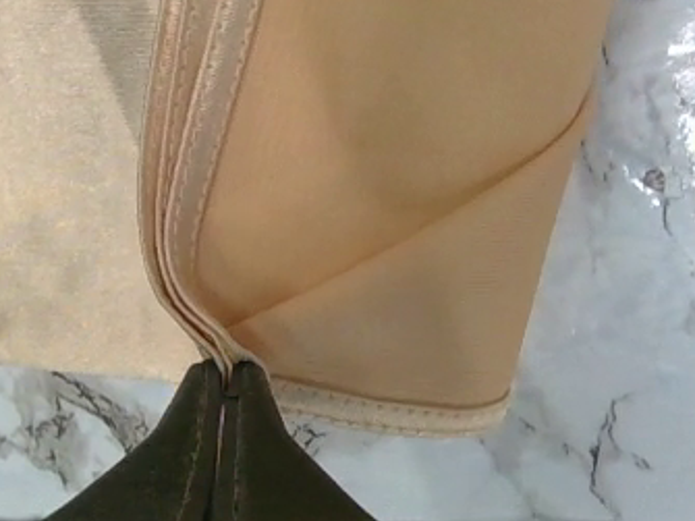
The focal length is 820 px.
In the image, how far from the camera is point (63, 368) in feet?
0.65

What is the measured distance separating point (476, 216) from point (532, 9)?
3.5 cm

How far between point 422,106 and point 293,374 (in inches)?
2.08

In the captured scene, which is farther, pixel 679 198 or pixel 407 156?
pixel 679 198

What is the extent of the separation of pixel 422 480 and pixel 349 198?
91mm

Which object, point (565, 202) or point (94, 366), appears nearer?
point (565, 202)

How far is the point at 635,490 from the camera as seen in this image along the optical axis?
0.19m

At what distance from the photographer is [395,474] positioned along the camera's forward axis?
202 mm

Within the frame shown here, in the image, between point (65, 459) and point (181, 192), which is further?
point (65, 459)

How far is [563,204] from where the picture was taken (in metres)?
0.17

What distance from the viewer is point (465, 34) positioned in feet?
0.44

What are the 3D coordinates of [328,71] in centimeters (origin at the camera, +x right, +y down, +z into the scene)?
(-0.3, -3.1, 13.4)

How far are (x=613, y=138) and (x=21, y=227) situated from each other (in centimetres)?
12.8

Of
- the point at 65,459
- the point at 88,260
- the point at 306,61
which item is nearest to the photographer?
the point at 306,61

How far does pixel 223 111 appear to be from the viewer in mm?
134

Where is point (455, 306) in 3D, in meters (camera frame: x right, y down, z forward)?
(0.019, 0.008, 0.148)

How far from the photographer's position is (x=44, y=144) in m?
0.17

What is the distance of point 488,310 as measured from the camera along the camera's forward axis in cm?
15.0

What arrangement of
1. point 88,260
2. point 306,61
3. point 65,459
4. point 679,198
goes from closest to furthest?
point 306,61 < point 679,198 < point 88,260 < point 65,459

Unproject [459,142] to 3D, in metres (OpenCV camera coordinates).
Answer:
(0.018, -0.020, 0.140)

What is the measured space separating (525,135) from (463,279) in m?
0.03

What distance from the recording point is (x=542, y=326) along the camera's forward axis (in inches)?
7.01
